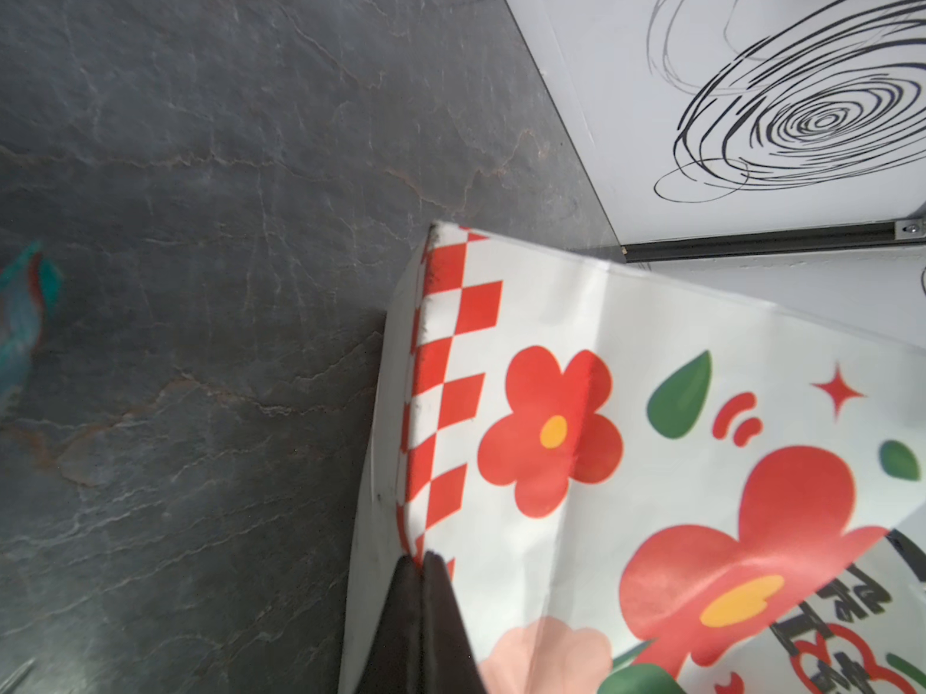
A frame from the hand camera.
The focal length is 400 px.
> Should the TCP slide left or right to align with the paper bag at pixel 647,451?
right
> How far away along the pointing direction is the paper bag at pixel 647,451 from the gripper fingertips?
around 2.0 centimetres
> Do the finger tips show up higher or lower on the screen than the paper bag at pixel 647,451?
lower
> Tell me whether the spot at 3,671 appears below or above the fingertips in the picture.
below
